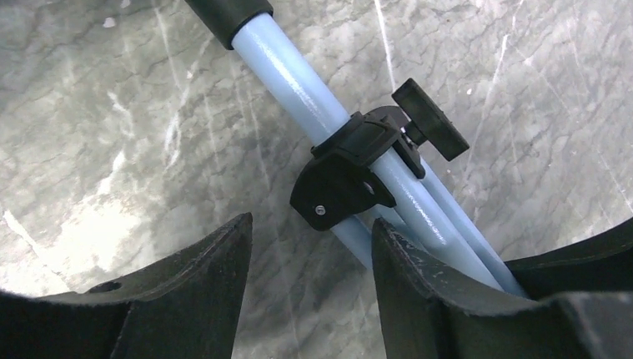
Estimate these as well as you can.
Prompt: Between the spot at pixel (489, 128) and the spot at pixel (203, 92), which is further from where the shot was taken?
Response: The spot at pixel (489, 128)

Prompt: Tell me the distance between the camera and the spot at pixel (241, 62).
Response: 162 mm

Prompt: which one closer to camera, the spot at pixel (232, 225) or the spot at pixel (194, 73)?
Response: The spot at pixel (232, 225)

